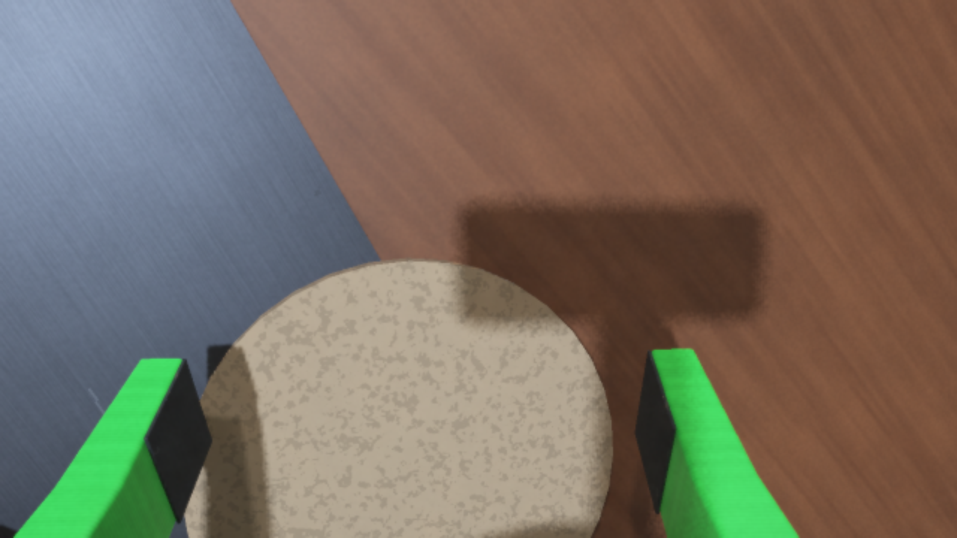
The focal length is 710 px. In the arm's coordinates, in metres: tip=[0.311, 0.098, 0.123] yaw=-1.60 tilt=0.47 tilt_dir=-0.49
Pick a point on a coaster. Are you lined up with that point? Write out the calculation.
Coaster: pixel (404, 414)
Spot straight below the gripper: (403, 358)
Error right in the image ~ -0.001 m
Error up in the image ~ -0.012 m
Image right, in the arm's axes = (cos(yaw), sin(yaw)) = (cos(-1.60), sin(-1.60)) = (-0.029, -1.000)
Image up, in the arm's axes = (-sin(yaw), cos(yaw)) = (1.000, -0.029)
Move = error right * image right + error up * image up = -0.001 * (-0.029, -1.000) + (-0.012) * (1.000, -0.029) = (-0.012, 0.001) m
Target = tip + move = (0.311, 0.098) + (-0.012, 0.001) = (0.299, 0.099) m
Length of the move = sqrt((-0.012)**2 + 0.001**2) = 0.012 m
Lined up (within 0.02 m)? 0.012 < 0.02, so yes
